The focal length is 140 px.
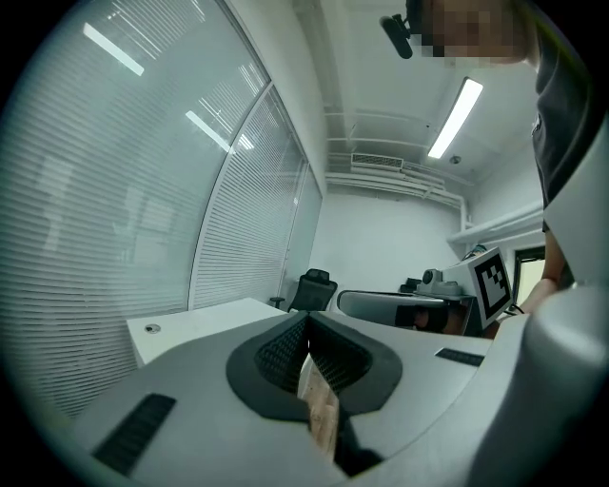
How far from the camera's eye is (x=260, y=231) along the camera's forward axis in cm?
111.1

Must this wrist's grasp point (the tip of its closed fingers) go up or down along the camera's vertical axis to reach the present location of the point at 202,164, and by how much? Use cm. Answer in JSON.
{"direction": "up", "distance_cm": 43.1}

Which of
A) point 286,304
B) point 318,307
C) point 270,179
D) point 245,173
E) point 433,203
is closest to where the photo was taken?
point 245,173

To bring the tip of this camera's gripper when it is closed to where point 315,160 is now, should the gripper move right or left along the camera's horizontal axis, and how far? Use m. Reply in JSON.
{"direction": "right", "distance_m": 0.142}

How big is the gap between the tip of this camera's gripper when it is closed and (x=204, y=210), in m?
0.759

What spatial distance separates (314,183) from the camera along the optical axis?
2.100 meters

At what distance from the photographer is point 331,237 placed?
8.578 feet

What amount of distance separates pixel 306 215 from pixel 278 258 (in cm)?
84.3

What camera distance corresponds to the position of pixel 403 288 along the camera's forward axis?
2.222 meters

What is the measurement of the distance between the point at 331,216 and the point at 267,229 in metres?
1.726

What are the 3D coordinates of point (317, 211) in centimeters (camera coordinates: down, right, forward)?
(-56.1, 22.2, 250.1)

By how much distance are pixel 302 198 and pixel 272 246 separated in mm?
782

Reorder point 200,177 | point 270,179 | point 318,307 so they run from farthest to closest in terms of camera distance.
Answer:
point 318,307 → point 270,179 → point 200,177

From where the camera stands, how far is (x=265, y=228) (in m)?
1.163

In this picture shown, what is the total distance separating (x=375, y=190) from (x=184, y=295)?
3125 mm

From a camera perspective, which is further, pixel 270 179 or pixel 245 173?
pixel 270 179

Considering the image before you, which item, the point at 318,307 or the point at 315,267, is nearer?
the point at 318,307

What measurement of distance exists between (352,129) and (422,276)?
9.286ft

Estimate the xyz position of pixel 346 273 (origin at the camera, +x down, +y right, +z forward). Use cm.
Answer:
(54.6, 75.5, 249.3)

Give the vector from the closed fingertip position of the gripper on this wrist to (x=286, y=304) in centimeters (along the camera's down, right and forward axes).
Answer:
(80.5, -25.7, 178.3)

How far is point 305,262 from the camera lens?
93.94 inches

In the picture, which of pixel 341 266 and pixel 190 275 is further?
pixel 341 266

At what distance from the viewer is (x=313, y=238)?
2.582 metres

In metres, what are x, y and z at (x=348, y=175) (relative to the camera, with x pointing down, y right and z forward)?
(-1.222, 0.790, 2.383)

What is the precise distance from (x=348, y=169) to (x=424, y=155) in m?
1.413

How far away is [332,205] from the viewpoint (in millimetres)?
2698

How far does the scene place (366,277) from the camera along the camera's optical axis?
7.933 ft
